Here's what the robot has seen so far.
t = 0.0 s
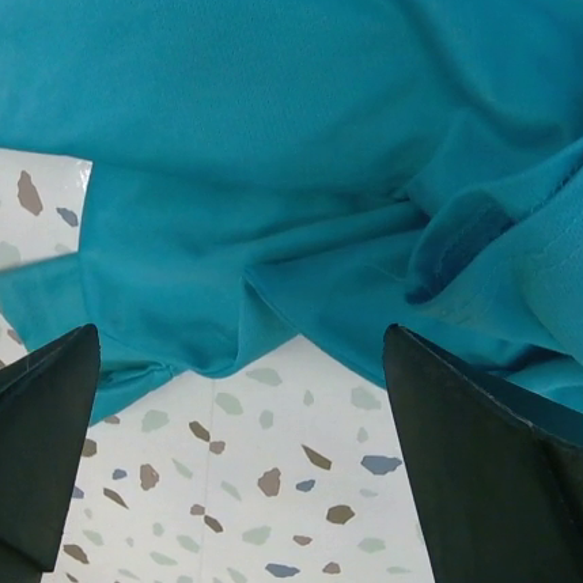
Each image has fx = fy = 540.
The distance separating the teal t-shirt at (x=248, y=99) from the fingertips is 76mm.
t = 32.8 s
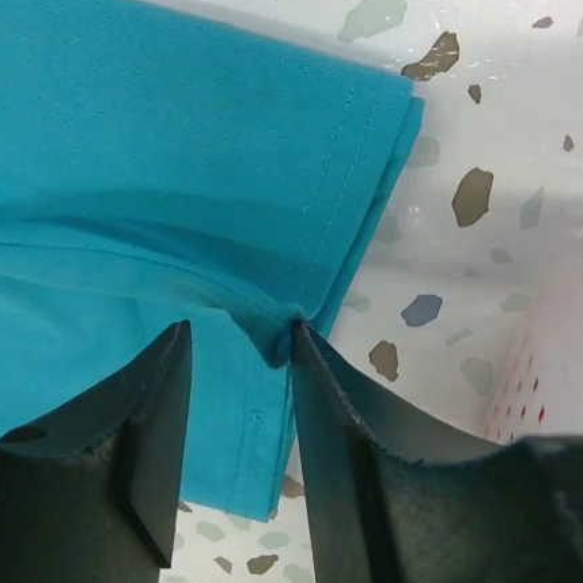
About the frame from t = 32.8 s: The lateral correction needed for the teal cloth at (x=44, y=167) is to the left.
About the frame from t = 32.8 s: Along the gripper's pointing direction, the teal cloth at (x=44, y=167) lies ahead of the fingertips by 66mm.
